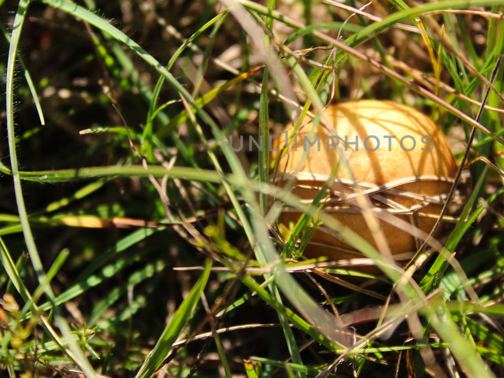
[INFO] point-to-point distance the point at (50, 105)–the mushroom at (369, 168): 13.8 cm
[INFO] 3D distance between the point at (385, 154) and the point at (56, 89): 14.3 cm
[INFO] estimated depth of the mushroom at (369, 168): 20.3 cm
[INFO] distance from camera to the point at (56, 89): 26.8 cm
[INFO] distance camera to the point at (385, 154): 20.6 cm
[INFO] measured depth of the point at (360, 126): 21.0 cm
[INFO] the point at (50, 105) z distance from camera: 26.4 cm
